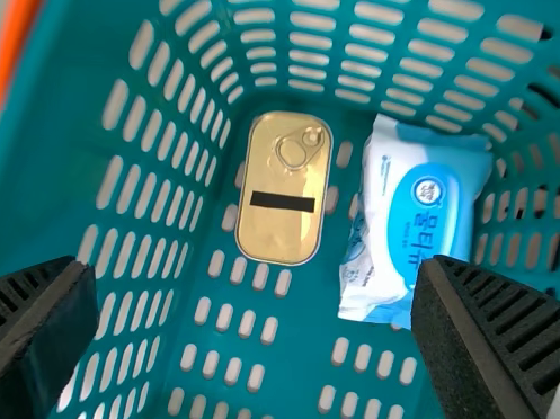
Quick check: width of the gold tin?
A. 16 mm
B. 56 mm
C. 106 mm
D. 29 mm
B
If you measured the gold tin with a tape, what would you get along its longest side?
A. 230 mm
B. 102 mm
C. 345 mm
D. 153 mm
B
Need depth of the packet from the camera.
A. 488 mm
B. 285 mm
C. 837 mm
B
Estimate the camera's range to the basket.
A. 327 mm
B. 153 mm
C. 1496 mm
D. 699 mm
B
